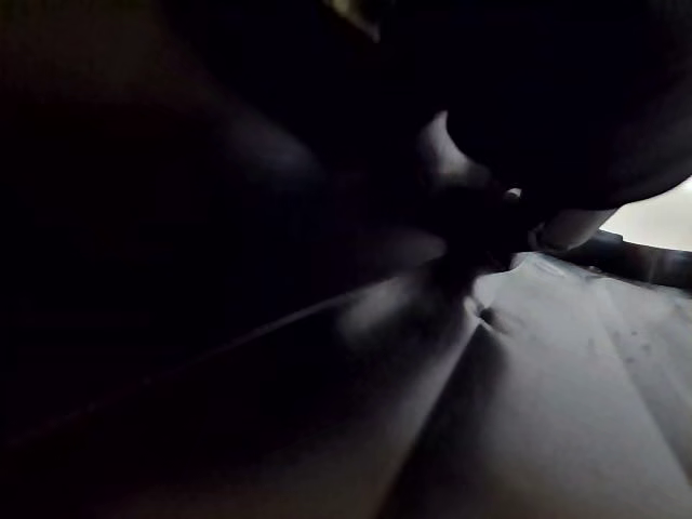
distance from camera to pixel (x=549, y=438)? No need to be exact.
0.08 m
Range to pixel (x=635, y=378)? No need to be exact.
0.12 m
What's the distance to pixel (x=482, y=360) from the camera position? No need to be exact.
0.10 m
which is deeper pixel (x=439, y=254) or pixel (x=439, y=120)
Pixel (x=439, y=254)
